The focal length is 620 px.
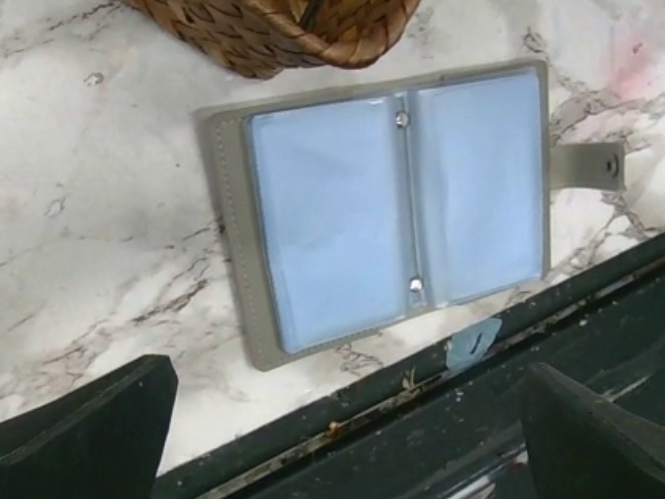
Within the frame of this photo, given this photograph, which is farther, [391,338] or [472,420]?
[472,420]

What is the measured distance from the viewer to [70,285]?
22.0 cm

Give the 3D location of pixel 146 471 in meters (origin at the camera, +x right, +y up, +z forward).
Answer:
(-0.039, -0.047, 0.130)

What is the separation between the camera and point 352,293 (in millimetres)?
261

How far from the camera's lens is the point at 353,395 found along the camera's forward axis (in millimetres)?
292

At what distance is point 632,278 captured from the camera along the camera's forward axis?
14.21 inches

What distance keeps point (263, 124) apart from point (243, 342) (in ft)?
0.288

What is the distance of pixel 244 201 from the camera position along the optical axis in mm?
234

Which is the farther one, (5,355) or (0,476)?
(5,355)

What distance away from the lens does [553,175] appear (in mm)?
307

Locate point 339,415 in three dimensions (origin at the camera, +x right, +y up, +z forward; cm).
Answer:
(0.3, -8.0, 29.3)

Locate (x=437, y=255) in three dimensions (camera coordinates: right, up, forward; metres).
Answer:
(0.047, -0.003, 0.274)

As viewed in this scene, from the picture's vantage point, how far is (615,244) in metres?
0.339

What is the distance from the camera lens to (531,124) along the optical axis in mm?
276

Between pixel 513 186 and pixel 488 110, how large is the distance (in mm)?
36

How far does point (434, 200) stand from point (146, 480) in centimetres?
17.5

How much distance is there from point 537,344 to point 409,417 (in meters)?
0.087

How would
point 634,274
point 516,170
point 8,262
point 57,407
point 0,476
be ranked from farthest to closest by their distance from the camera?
point 634,274
point 516,170
point 8,262
point 57,407
point 0,476

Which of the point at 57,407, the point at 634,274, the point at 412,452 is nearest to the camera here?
the point at 57,407

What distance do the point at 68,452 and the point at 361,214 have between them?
0.171 metres

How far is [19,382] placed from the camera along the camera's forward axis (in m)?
0.220

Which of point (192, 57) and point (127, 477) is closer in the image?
point (127, 477)

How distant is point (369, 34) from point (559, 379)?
9.8cm
